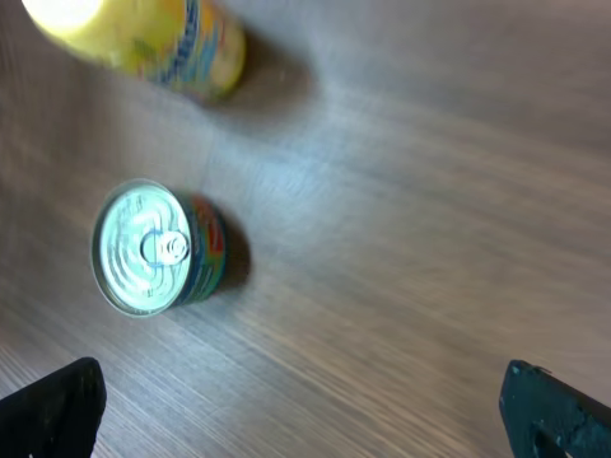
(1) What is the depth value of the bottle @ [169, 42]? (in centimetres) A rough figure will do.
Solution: roughly 19 cm
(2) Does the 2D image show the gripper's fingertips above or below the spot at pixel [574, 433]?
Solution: above
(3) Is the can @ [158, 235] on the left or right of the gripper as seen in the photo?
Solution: left
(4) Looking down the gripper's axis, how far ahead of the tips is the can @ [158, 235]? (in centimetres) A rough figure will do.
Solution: roughly 13 cm
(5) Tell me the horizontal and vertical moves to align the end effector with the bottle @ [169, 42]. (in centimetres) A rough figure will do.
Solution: 6 cm left, 7 cm up
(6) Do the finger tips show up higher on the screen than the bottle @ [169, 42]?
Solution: no
